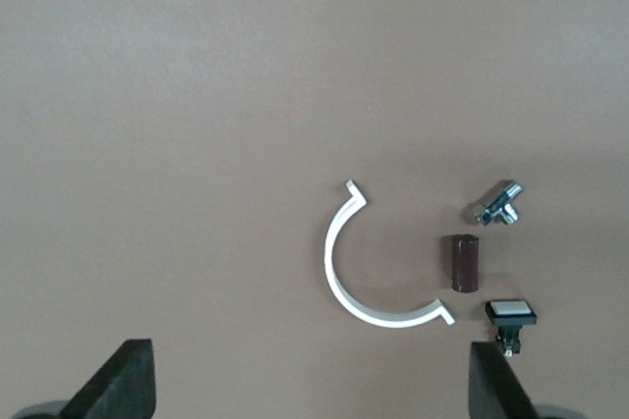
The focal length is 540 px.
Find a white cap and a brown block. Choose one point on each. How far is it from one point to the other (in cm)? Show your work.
White cap: pixel (509, 316), depth ≈ 60.2 cm
Brown block: pixel (464, 262), depth ≈ 59.7 cm
Difference in the image plane ≈ 8.1 cm
Depth difference = 60.2 - 59.7 = 0.5 cm
Total distance = √(difference in the image plane² + depth difference²) = √(8.1² + 0.5²) = 8.1 cm
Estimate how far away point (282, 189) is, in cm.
60.1
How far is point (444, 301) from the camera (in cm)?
62.5
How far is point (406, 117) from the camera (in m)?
0.594
